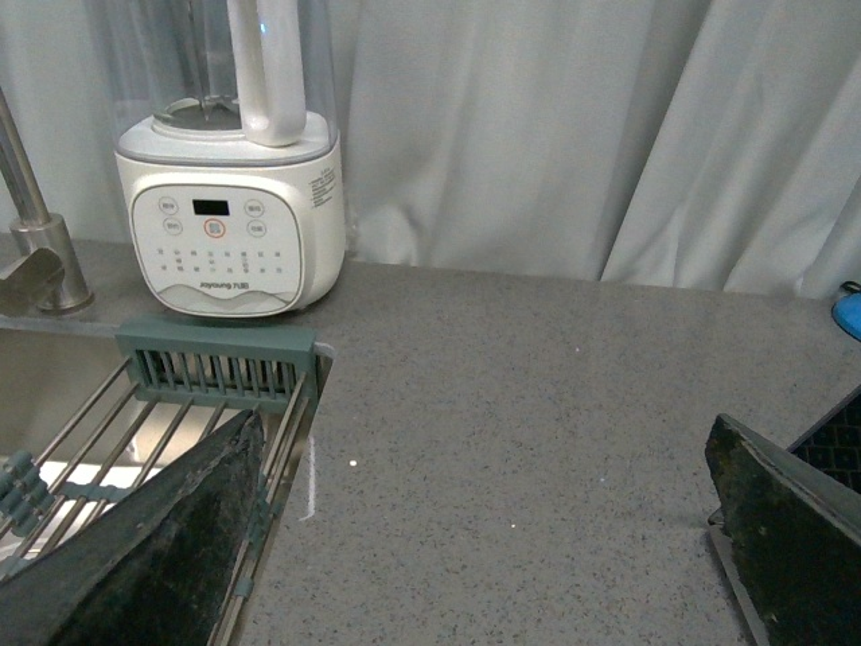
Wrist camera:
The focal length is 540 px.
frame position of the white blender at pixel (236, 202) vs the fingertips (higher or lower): higher
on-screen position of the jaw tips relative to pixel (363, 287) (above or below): below
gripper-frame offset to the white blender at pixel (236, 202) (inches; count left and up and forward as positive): [7, -3, 15]
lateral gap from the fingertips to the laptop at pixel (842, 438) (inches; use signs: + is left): -8
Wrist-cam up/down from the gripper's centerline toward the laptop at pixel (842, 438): down
